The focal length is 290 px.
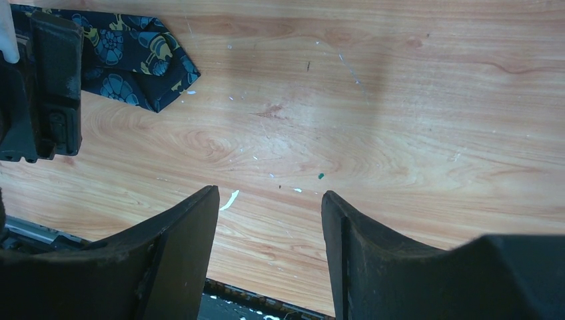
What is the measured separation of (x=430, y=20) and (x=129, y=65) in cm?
23.4

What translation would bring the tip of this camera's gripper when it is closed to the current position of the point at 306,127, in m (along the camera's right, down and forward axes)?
(0.027, -0.042, 0.078)

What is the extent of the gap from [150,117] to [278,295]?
224 mm

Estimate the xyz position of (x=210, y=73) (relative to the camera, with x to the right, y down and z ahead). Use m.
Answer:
(-0.057, -0.070, 0.236)

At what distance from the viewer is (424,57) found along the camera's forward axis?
185 millimetres

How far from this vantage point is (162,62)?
23.3 cm

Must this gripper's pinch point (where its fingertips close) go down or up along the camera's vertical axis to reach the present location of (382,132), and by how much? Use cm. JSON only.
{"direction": "up", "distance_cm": 3.7}

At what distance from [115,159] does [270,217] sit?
18.1 centimetres

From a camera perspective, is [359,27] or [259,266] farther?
[259,266]

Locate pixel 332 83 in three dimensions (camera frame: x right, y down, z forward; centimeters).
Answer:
(3.9, -5.5, 20.9)

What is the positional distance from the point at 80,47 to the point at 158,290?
152 mm

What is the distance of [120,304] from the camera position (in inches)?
2.40

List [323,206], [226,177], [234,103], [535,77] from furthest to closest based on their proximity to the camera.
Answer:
[226,177] > [234,103] > [535,77] > [323,206]

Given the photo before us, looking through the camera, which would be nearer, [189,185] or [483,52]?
[483,52]

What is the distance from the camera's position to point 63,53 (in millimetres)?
158

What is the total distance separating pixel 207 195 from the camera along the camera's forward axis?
0.128m

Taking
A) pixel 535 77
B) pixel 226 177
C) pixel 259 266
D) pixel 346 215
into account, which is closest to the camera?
pixel 346 215

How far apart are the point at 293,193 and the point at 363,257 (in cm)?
18.0

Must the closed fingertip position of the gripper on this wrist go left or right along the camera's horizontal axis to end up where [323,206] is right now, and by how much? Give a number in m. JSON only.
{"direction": "right", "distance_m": 0.027}

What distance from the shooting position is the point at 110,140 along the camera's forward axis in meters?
0.298

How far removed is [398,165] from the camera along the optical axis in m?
0.215

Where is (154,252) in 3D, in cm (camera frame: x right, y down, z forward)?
(-3.3, 2.5, 7.6)

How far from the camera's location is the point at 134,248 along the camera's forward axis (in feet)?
0.229

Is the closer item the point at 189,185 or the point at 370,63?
the point at 370,63

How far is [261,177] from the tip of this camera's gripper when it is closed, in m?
0.108

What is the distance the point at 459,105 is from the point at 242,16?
165 mm

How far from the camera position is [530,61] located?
0.169 metres
